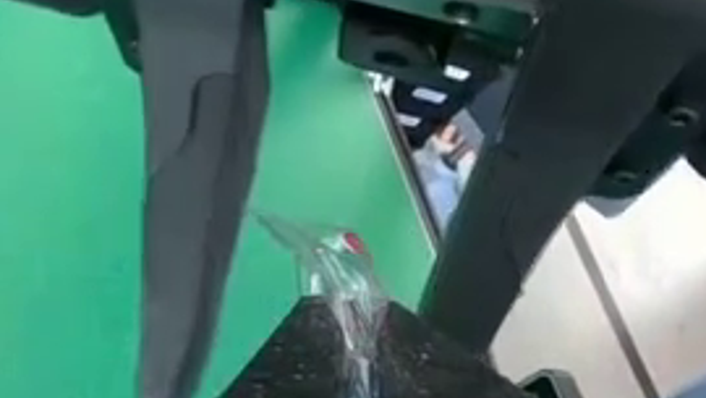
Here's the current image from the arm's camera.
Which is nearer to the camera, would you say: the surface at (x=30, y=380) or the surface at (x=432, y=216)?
surface at (x=30, y=380)
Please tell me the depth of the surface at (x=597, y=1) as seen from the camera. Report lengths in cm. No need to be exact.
12
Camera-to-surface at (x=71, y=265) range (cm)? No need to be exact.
45
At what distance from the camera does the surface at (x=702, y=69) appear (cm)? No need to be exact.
12
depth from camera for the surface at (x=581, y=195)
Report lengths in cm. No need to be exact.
12
